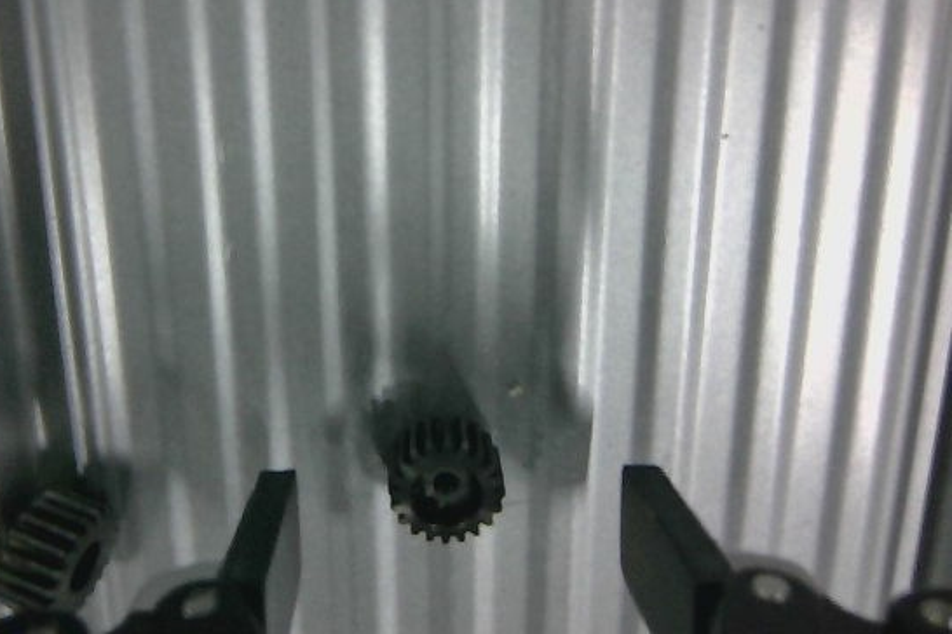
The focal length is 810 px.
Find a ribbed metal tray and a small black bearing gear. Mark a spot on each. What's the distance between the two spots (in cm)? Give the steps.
Ribbed metal tray: at (302, 110), depth ≈ 14.4 cm
Small black bearing gear: at (447, 469), depth ≈ 15.1 cm
Difference across the image ≈ 7.1 cm
Depth difference = 15.1 - 14.4 = 0.7 cm
Total distance = √(difference across the image² + depth difference²) = √(7.1² + 0.7²) = 7.1 cm
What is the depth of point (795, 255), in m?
0.154
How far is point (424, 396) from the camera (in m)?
0.158
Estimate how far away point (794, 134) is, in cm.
14.8
